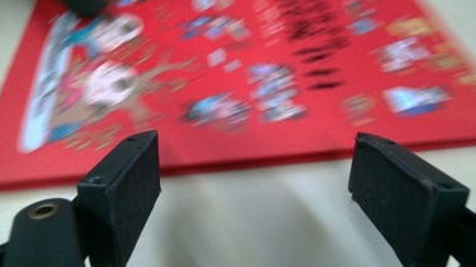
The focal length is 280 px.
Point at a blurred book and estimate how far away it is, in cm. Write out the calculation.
Pixel: (245, 55)
Endpoints: (3, 85), (455, 43)
Apparent size = sqrt((455 - 3)**2 + (85 - 43)**2) = 454 px
Real size ~ 24.9 cm
Depth = focal length * real size / apparent size = 280 * 24.9 / 454 = 15.4 cm
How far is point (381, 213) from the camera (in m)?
0.075
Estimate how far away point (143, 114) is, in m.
0.114
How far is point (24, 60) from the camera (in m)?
0.145
